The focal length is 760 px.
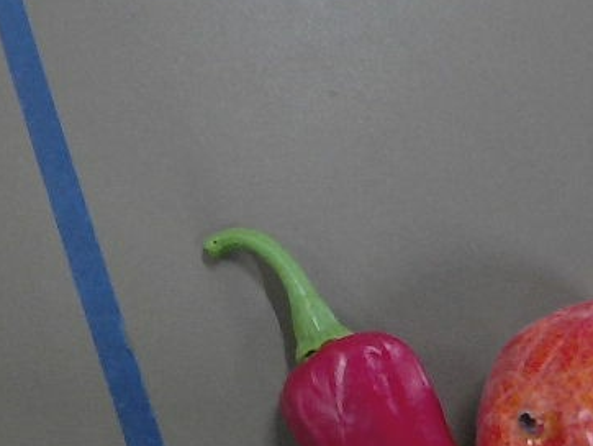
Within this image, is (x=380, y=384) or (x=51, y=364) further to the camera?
(x=51, y=364)

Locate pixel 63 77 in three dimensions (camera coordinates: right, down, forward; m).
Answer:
(-0.074, -0.046, 0.243)

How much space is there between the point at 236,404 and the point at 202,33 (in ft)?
0.39

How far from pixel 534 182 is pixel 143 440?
14.8 centimetres

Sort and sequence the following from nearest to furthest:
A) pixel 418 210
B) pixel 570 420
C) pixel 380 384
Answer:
pixel 570 420 < pixel 380 384 < pixel 418 210

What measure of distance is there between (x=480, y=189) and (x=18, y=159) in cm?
14.7

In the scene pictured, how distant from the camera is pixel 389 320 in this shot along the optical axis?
23.7 centimetres

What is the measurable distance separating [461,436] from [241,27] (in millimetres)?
148

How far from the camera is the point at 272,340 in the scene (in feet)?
0.76

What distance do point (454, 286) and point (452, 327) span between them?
0.043 feet

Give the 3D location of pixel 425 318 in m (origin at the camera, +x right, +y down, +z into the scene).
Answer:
(0.040, 0.030, 0.238)

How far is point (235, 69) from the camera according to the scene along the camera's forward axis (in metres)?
0.25

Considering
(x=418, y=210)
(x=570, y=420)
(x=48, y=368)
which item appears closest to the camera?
(x=570, y=420)

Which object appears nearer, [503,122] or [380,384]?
[380,384]

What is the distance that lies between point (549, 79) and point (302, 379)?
0.14 metres

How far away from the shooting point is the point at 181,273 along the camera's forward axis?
0.23 m

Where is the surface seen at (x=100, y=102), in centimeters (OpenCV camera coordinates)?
(-6.2, -3.8, 24.3)

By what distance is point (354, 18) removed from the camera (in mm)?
257

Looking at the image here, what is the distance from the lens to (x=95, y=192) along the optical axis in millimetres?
236

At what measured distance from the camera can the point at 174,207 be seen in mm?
238

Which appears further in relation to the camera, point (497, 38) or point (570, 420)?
point (497, 38)

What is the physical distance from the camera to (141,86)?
0.24 metres

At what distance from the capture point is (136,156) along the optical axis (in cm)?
24.0
